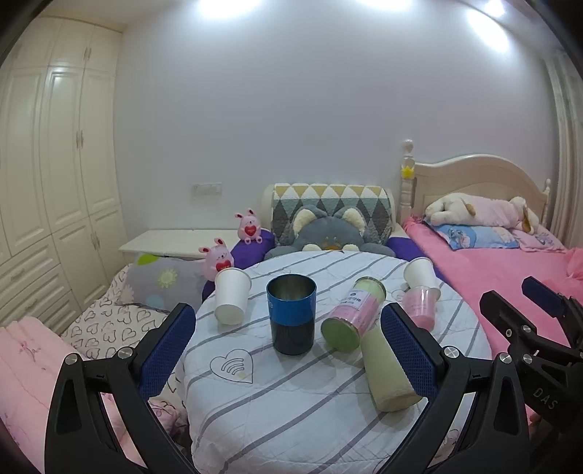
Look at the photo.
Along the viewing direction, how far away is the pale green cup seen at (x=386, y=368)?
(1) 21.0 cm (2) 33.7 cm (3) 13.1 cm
(1) 21.0 cm
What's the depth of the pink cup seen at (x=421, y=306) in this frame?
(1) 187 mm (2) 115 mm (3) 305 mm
(3) 305 mm
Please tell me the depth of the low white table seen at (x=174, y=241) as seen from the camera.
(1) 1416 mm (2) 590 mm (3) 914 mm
(1) 1416 mm
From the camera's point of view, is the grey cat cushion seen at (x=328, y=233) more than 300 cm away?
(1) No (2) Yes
(1) No
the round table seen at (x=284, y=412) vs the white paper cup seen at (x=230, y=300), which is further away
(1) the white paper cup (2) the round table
(1) the white paper cup
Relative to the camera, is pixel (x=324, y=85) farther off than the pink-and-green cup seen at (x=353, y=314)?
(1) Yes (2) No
(1) Yes
